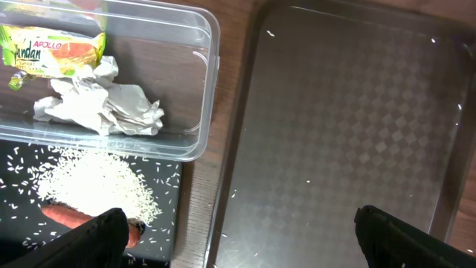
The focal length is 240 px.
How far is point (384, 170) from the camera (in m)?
0.313
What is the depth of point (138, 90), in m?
0.285
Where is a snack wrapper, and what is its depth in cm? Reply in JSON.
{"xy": [48, 52], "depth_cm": 27.8}
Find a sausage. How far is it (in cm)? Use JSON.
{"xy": [68, 217], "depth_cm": 30.9}
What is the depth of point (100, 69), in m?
0.261
